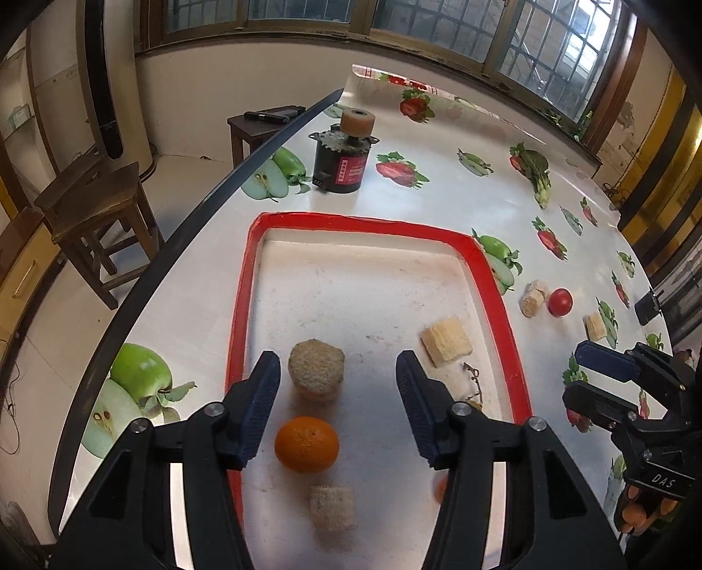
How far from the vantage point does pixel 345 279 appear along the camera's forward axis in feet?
0.726

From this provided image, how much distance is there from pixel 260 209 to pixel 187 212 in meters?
1.312

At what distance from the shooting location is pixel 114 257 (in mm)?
1009

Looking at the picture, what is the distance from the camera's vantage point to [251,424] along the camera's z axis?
7.7cm

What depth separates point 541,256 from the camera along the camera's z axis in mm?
301

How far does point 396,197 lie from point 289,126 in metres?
0.203

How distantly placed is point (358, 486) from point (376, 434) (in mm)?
38

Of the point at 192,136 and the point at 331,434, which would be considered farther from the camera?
the point at 192,136

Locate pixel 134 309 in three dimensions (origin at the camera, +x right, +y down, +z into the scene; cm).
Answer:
(-15.1, 1.6, 16.0)

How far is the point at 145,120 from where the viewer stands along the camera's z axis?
126.9 centimetres

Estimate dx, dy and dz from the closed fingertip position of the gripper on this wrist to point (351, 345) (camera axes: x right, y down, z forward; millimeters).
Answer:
(11, 7, 60)

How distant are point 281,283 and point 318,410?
10.0cm

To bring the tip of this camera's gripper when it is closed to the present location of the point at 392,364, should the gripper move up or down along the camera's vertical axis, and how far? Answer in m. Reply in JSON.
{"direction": "down", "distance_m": 0.020}

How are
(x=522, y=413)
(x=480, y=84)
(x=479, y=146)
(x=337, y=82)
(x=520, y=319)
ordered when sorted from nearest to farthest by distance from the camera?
(x=522, y=413)
(x=520, y=319)
(x=479, y=146)
(x=480, y=84)
(x=337, y=82)

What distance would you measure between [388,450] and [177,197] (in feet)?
5.423

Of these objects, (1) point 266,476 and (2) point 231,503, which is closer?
(2) point 231,503

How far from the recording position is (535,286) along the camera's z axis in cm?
23.7

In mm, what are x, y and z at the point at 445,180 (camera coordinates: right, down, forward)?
(159, -158, 352)

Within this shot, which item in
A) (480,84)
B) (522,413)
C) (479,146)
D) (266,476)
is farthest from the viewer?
(480,84)

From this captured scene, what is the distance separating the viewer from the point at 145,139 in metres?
1.247

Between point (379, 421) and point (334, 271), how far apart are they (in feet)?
0.404

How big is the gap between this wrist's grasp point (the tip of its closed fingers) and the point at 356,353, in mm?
60

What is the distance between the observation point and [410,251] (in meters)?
0.252

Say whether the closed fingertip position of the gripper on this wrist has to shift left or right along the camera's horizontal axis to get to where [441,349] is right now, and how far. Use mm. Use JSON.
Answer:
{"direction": "right", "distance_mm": 73}

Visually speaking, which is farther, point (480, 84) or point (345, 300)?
point (480, 84)

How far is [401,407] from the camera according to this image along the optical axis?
17.0cm

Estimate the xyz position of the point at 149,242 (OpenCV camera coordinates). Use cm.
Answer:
(-68.6, -16.4, 80.6)
